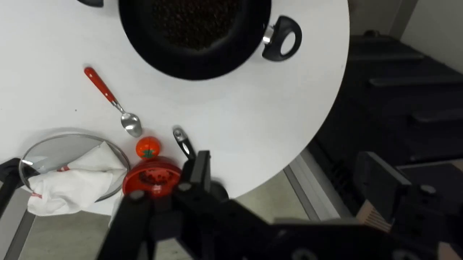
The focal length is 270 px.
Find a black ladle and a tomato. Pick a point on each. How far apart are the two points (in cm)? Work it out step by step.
Black ladle: at (184, 143), depth: about 67.9 cm
Tomato: at (147, 147), depth: about 64.9 cm
Gap in the image plane: about 8.4 cm
Depth gap = 67.9 - 64.9 = 3.0 cm
Straight-line distance = sqrt(gap in the image plane^2 + depth gap^2) = sqrt(8.4^2 + 3.0^2) = 8.9 cm
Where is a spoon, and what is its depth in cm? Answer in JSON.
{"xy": [111, 99], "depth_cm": 58.1}
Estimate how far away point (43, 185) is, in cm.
59.6
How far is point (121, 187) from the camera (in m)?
0.714
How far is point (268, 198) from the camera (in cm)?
173.5
